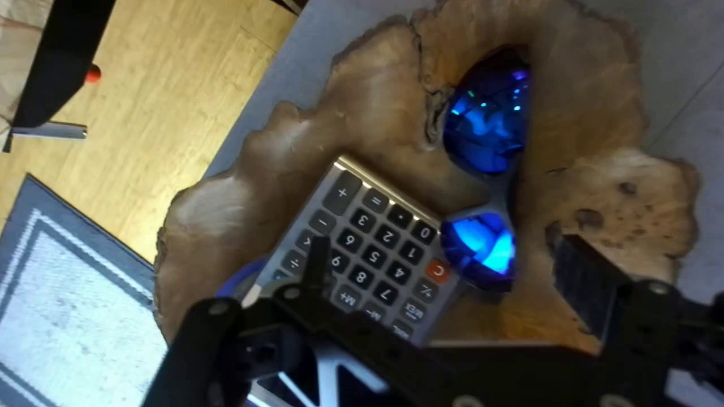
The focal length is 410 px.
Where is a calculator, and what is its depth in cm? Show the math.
Position in the image: (396, 280)
Endpoints: (295, 219), (441, 312)
Size in pixels = sqrt((441 - 295)**2 + (312 - 219)**2) = 173 px
Actual size ~ 10.5 cm
Depth = focal length * actual size / size in pixels = 410 * 10.5 / 173 = 24.9 cm
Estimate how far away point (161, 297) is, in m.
0.273
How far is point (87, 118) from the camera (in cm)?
124.9
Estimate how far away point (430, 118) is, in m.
0.221
